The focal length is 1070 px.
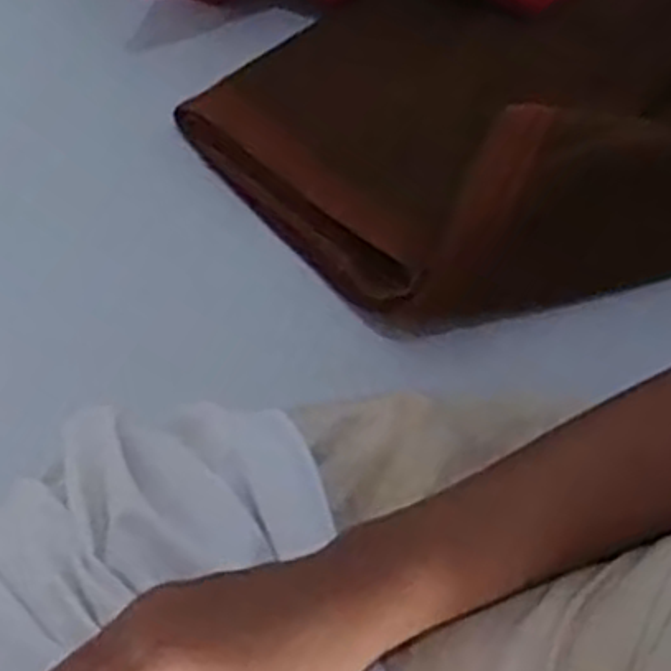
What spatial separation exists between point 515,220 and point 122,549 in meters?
0.362

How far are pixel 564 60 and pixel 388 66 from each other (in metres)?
0.136

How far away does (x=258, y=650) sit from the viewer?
0.355 meters

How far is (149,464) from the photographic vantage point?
48.4 cm

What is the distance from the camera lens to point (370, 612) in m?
0.373

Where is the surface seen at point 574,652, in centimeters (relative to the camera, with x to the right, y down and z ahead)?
(8.0, 10.6, 36.4)

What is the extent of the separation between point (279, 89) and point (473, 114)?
0.514ft

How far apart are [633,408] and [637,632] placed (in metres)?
0.096

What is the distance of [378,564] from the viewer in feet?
1.282

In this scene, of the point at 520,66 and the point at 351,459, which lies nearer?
the point at 351,459

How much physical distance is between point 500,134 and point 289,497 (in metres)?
0.304

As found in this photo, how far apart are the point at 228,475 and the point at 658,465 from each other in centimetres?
17.8

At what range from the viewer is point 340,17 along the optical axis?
2.673ft

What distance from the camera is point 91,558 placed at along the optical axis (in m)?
0.440

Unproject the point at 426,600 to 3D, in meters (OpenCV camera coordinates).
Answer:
(0.032, 0.093, 0.382)

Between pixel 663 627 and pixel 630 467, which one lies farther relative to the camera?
pixel 630 467

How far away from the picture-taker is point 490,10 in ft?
2.631

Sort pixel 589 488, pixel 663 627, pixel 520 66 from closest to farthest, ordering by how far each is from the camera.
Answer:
pixel 663 627, pixel 589 488, pixel 520 66

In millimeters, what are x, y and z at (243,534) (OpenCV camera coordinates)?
(-37, 81, 441)

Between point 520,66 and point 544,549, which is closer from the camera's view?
point 544,549

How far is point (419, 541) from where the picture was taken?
15.51 inches

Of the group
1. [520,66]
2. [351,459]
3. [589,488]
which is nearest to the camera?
[589,488]

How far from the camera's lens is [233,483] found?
1.511ft
